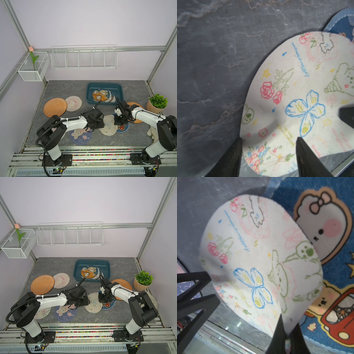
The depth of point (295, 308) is 7.1 centimeters.
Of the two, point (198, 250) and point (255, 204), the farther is point (198, 250).
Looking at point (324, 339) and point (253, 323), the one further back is point (253, 323).
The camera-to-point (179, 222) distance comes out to 14.8 centimeters.
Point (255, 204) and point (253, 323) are 15.9 centimeters apart.
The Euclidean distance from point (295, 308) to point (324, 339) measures 7.5 centimeters.
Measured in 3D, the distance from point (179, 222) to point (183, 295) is 8.6 centimeters.
